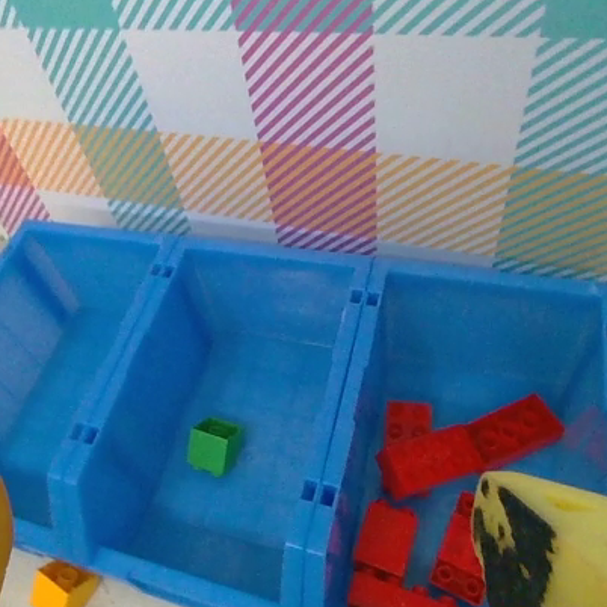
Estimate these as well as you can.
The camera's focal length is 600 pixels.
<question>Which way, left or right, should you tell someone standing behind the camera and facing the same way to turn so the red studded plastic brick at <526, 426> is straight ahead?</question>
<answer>right</answer>
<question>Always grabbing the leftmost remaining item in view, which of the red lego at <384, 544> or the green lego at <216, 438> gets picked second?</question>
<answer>the red lego</answer>
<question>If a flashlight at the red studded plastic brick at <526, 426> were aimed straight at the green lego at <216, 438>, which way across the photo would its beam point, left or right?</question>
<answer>left</answer>
